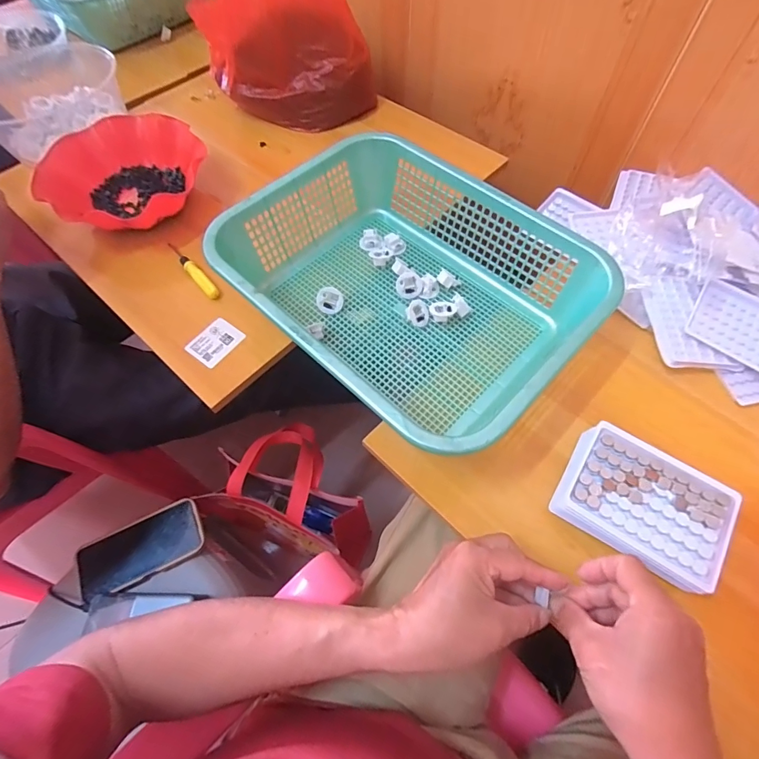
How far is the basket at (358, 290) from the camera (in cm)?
48.4
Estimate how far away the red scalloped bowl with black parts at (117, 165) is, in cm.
63.2
